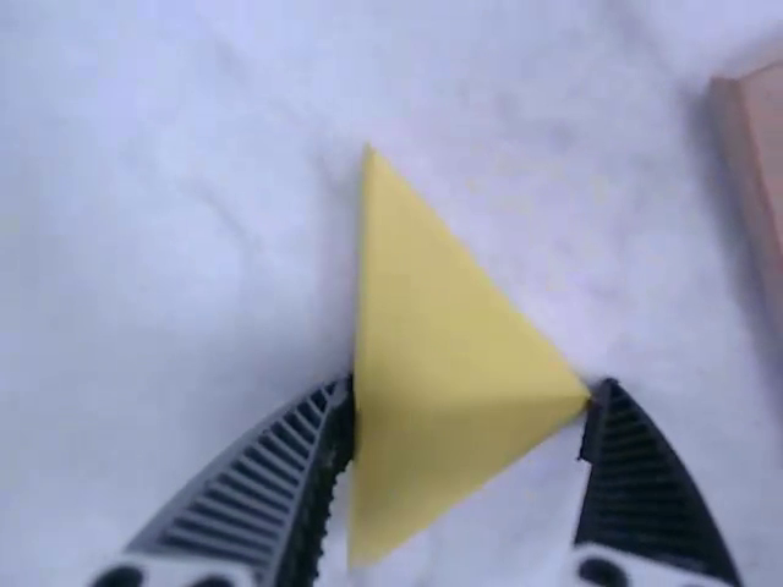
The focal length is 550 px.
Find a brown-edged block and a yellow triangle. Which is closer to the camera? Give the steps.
Brown-edged block: pixel (749, 98), depth ~ 8.7 cm
Yellow triangle: pixel (460, 385), depth ~ 11.5 cm
Comparison: 8.7 < 11.5
Closer to the camera: brown-edged block
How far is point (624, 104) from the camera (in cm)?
9.1
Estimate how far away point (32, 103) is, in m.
0.090
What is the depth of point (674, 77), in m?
0.088
